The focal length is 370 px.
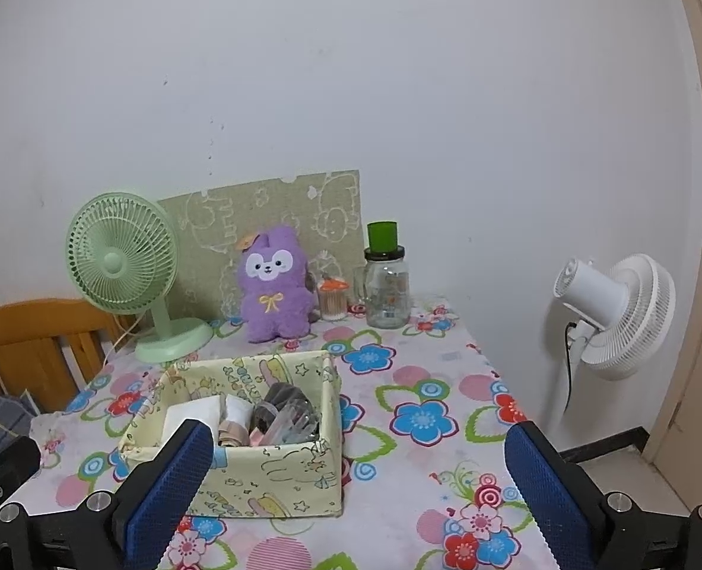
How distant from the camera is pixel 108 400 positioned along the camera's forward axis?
49.3cm

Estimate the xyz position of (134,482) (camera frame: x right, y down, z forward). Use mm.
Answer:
(-55, 47, 69)

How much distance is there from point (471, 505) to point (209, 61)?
85.3cm

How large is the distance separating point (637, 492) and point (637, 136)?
1156mm

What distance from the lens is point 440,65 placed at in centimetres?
64.4

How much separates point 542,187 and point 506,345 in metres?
0.393

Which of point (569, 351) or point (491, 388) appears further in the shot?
point (569, 351)

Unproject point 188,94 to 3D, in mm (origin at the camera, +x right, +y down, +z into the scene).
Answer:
(-335, -404, 634)

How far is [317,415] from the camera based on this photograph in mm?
294

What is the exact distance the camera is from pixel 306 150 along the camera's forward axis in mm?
692

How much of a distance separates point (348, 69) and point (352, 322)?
0.508m

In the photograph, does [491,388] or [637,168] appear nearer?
[491,388]

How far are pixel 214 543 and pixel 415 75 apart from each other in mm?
813

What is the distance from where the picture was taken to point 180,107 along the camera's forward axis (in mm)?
641

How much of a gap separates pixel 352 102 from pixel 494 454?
65.2cm

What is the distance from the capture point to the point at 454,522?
0.262 m

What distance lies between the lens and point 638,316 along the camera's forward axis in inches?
21.44

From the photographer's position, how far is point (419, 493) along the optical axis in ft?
0.995

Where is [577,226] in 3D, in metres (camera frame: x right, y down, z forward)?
(0.545, -0.154, 0.758)

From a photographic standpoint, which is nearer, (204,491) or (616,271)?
(204,491)

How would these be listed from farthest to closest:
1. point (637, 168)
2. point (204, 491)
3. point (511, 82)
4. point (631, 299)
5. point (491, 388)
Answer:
point (637, 168) → point (511, 82) → point (631, 299) → point (491, 388) → point (204, 491)

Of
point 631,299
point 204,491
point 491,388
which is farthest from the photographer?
point 631,299

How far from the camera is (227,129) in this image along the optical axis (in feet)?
2.188
